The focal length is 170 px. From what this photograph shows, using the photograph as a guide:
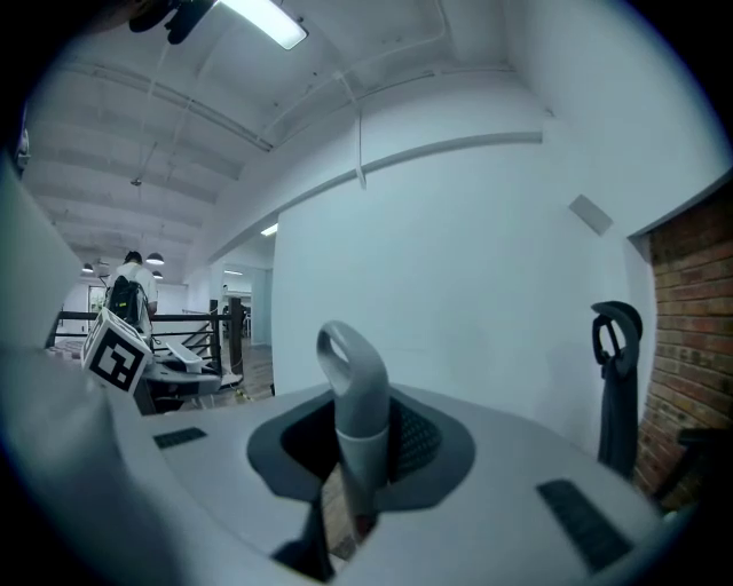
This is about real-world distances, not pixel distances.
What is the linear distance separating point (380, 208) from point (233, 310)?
2.293m

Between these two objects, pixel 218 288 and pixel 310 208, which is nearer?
pixel 310 208

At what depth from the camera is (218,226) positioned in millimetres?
2491

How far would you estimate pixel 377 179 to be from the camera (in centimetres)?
106.2

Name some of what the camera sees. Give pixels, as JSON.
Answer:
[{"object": "broom handle", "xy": [357, 395]}]

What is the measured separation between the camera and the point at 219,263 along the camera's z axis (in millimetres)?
3409

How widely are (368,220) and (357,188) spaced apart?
0.983ft

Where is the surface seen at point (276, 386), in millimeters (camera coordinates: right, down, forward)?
(-854, 869, 1399)

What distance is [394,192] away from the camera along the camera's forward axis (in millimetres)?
994

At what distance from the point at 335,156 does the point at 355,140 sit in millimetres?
212

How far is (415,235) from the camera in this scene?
0.919 metres

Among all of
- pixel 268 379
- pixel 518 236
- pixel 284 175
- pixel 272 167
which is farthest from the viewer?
pixel 268 379

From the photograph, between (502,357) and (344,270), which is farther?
(344,270)

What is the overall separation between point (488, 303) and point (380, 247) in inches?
25.90

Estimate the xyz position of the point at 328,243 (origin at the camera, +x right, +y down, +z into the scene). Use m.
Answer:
(-0.287, -0.368, 1.210)

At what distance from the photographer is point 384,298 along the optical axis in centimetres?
97.9

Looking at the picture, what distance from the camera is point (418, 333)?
2.860ft

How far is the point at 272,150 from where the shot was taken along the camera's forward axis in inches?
69.60
